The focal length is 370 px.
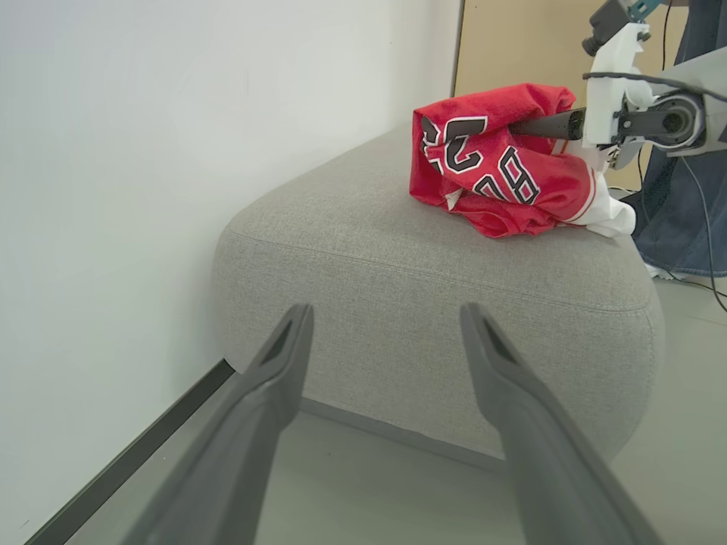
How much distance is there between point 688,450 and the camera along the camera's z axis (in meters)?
0.559

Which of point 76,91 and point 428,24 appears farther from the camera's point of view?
point 428,24

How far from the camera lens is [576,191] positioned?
0.346 metres

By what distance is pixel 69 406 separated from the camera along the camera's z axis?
446 millimetres

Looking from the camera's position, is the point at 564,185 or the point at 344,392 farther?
the point at 344,392

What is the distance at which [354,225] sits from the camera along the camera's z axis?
17.16 inches

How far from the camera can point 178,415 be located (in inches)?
23.91

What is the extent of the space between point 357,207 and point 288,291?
0.429 feet

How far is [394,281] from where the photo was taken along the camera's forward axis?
15.58 inches

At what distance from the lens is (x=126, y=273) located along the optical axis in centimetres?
47.2

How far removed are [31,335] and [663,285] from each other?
51.52 inches

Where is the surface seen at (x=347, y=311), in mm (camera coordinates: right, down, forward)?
(-18, 43, 417)

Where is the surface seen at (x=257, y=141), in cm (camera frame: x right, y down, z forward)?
(-17.1, -21.3, 61.3)

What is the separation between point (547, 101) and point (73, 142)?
0.466m

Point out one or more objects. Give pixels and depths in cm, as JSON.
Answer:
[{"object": "grey seat", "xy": [440, 302], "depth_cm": 38.1}, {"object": "clothing", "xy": [501, 171], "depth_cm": 34.6}]

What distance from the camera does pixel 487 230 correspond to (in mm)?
399

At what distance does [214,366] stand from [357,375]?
334mm

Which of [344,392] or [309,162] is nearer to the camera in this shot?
[344,392]
